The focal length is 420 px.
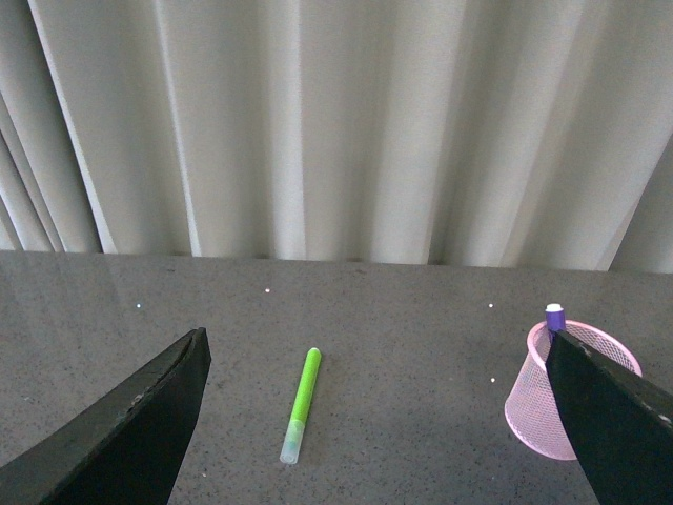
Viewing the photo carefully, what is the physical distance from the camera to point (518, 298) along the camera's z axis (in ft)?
1.953

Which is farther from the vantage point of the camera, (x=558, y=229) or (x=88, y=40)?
(x=558, y=229)

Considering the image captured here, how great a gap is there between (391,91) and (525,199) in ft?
0.814

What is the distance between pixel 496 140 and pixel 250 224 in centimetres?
37.9

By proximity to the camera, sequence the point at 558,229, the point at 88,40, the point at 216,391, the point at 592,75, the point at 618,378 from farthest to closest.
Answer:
the point at 558,229, the point at 592,75, the point at 88,40, the point at 216,391, the point at 618,378

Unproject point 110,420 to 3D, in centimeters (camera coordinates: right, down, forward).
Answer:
(-3.7, 2.6, 6.8)

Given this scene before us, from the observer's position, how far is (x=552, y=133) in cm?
55.6

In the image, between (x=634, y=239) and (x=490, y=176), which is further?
(x=634, y=239)

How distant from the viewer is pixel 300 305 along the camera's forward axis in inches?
22.05

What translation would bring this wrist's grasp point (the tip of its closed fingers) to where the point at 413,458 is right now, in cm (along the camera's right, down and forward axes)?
(6.0, 15.8, 27.4)

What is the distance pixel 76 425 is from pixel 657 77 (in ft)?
2.212

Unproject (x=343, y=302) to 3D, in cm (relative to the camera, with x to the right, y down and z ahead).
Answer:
(0.9, 5.9, 57.1)

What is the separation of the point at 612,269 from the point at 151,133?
2.468ft

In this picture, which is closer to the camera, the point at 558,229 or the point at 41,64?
the point at 41,64

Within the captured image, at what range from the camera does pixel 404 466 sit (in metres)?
0.369

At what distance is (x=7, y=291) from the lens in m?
0.558

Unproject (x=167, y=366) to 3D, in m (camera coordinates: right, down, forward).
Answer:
(-0.033, 0.021, 0.082)

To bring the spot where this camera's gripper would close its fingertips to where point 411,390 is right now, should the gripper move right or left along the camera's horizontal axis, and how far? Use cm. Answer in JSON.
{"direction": "right", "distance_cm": 7.0}

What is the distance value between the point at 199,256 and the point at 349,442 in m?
0.391

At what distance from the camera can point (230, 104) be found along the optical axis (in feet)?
1.780

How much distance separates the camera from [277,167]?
1.927ft

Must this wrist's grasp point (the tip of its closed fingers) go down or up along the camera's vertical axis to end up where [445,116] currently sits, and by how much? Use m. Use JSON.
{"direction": "up", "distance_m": 0.200}

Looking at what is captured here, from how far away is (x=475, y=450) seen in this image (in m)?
0.385

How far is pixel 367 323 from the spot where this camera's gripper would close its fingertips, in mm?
437

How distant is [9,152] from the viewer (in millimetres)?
543

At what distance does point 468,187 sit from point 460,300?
178 mm

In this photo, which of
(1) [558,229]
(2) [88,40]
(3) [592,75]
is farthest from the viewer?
(1) [558,229]
